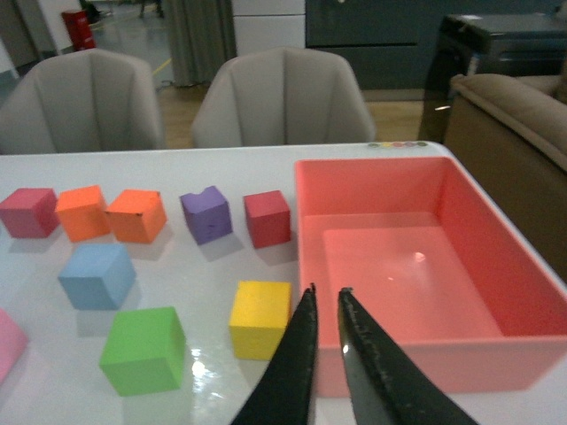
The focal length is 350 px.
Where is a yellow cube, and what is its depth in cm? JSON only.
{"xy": [261, 317], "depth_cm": 36.4}
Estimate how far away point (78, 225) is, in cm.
55.2
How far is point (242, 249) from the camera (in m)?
0.55
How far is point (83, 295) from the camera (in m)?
0.44
